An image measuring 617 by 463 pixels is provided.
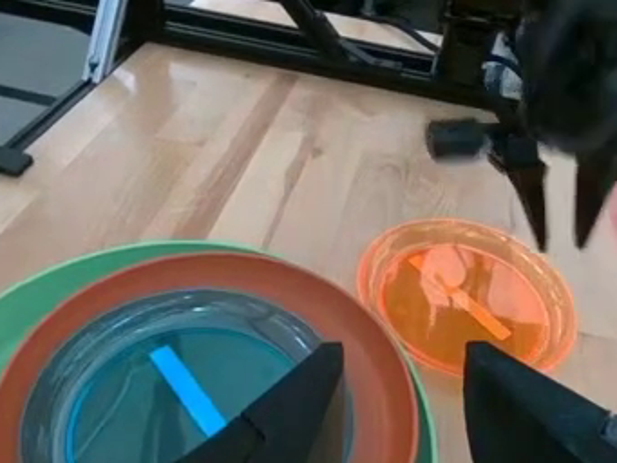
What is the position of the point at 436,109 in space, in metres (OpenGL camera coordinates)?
(0.141, 0.133, -0.641)

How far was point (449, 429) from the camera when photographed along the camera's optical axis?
33.7cm

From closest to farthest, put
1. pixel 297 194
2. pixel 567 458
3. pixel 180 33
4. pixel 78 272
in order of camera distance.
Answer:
pixel 567 458 → pixel 78 272 → pixel 297 194 → pixel 180 33

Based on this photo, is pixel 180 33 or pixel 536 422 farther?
pixel 180 33

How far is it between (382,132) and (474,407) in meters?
0.514

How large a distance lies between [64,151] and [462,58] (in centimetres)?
40.5

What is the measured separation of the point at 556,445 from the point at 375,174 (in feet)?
1.555

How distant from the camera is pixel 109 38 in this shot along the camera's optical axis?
0.624 m

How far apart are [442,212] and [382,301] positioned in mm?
125

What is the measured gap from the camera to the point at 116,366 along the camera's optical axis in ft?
1.007

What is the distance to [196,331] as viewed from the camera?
0.328m

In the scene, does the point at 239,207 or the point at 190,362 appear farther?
the point at 239,207

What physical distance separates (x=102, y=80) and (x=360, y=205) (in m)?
0.312

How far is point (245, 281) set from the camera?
34.3 centimetres

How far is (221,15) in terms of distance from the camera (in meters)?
0.722

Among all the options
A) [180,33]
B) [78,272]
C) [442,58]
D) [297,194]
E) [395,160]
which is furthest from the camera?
[180,33]

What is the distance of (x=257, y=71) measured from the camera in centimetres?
66.8

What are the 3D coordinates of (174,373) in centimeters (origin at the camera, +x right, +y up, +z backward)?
(-7.1, -7.6, -31.2)

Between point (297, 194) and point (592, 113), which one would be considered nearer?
point (592, 113)

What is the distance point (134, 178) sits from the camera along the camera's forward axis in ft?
1.641

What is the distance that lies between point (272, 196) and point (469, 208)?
0.561 feet

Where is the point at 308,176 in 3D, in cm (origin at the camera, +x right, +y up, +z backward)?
(0.1, 4.8, -52.1)

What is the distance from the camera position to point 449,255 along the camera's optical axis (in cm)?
45.2
